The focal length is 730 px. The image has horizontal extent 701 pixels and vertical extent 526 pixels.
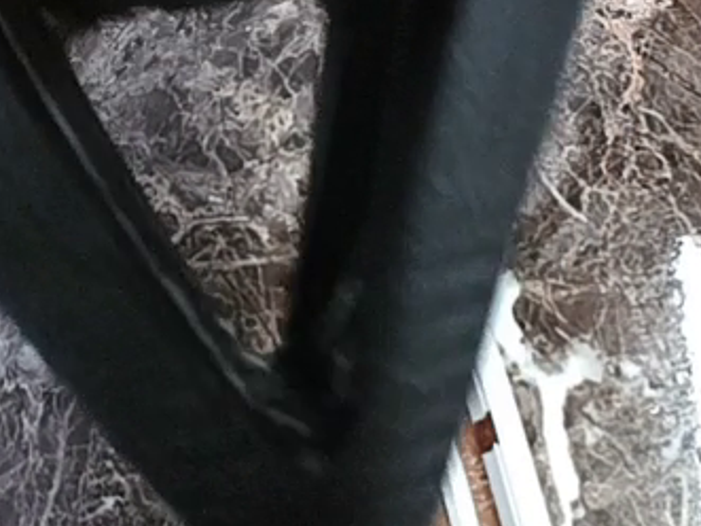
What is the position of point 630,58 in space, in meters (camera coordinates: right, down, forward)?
(0.085, -0.062, 0.204)

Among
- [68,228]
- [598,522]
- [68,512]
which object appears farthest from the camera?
[68,512]

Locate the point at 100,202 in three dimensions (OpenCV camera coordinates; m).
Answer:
(-0.016, -0.004, 0.043)

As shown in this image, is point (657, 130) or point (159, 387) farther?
point (657, 130)

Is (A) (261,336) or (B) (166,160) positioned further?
(B) (166,160)

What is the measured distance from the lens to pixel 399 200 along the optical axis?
0.159ft

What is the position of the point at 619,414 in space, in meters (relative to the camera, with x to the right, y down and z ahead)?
(0.065, 0.037, 0.166)

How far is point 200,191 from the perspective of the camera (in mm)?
211

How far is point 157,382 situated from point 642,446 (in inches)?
5.74

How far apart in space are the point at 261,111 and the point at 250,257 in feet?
0.160

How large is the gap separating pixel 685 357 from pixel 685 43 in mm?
100

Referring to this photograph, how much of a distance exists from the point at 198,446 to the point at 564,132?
17.2 cm

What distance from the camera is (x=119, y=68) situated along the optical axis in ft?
0.780

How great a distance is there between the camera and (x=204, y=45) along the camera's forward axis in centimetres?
23.4

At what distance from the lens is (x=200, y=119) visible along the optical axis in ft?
0.728

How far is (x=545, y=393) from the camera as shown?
172 mm

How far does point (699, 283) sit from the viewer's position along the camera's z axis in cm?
17.5

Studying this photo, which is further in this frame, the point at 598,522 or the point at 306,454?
the point at 598,522

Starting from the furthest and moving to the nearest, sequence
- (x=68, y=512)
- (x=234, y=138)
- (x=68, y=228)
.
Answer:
(x=234, y=138)
(x=68, y=512)
(x=68, y=228)

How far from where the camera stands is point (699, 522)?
0.152 m

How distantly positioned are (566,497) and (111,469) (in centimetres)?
11.7

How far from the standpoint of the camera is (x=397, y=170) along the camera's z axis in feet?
0.159
